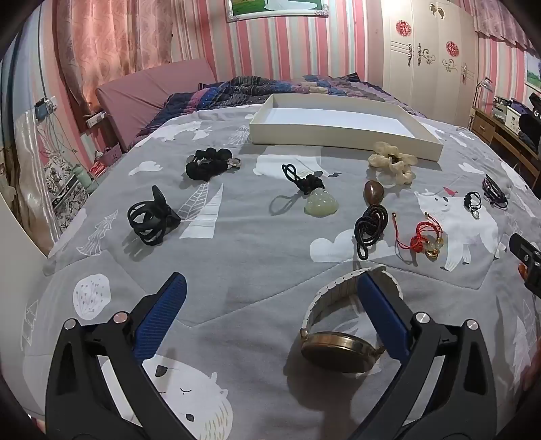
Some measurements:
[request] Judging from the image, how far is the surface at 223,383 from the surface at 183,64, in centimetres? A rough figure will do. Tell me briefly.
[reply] About 273 cm apart.
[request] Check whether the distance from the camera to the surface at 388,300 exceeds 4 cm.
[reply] yes
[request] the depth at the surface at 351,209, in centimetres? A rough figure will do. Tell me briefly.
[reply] 20 cm, roughly.
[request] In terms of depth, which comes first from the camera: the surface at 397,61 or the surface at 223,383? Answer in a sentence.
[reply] It's the surface at 223,383.
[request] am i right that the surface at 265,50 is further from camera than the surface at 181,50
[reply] yes
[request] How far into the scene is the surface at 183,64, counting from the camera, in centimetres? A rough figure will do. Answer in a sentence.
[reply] I'd estimate 182 cm.
